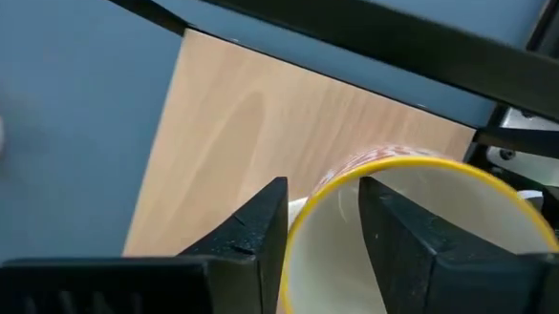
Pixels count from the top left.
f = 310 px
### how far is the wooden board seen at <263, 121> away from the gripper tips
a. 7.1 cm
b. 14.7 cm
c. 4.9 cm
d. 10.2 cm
d.

